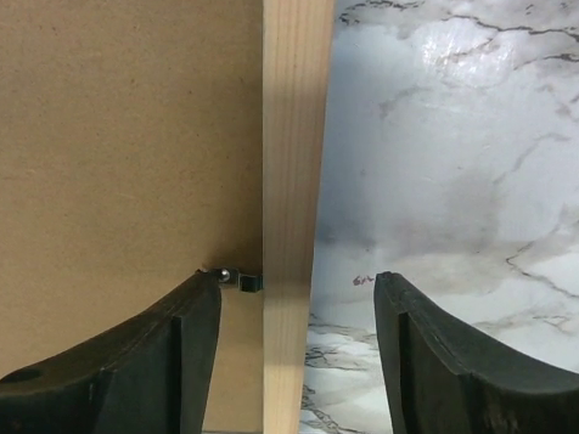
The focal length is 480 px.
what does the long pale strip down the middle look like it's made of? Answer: Light-coloured wood
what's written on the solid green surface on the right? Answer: The surface on the right isn't green, it's white with grey marble-like veins, and there's no writing on it.
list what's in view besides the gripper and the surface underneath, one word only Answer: Frame
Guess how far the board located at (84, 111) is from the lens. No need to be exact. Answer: approx. 129 mm
